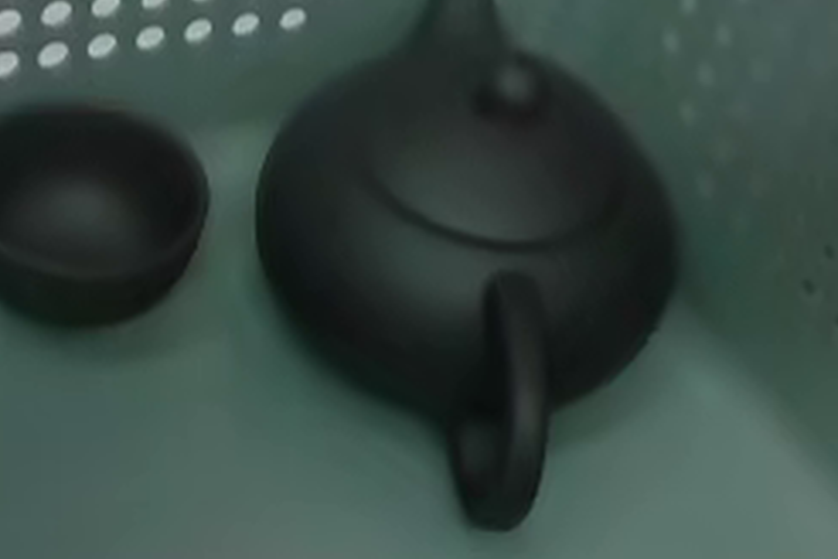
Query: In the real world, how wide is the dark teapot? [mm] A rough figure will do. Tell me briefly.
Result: Something like 76 millimetres.
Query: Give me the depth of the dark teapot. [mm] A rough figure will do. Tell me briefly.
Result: About 395 millimetres.
